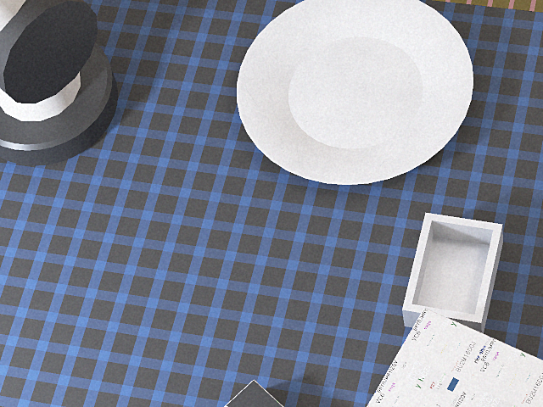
(1) What's the distance to the plate seen at [355, 88] from the camera position?
A) 326 cm
B) 167 cm
C) 638 cm
Solution: B
(2) Give me the direct distance from the plate seen at [355, 88] to the tray seen at [454, 270].
A) 22 cm
B) 35 cm
C) 13 cm
Solution: A
(3) How far from the camera would you say the spot at pixel [368, 48] is?
A) 82 cm
B) 169 cm
Solution: B
(4) i need the depth for the tray seen at [454, 270]
A) 1207 cm
B) 308 cm
C) 156 cm
D) 610 cm
Solution: C
(5) Could you tell me how far apart the spot at pixel [187, 245] and the spot at pixel [12, 107] really are?
A) 40 cm
B) 11 cm
C) 21 cm
D) 76 cm
Solution: C
(6) distance from camera to the spot at pixel [31, 122]?
A) 166 cm
B) 259 cm
C) 403 cm
D) 106 cm
Solution: A
(7) Estimate depth: the spot at pixel [159, 61].
A) 62 cm
B) 172 cm
C) 103 cm
D) 285 cm
Solution: B
(8) Please report the distance between the lens and the spot at pixel [187, 245].
A) 103 cm
B) 161 cm
Solution: B
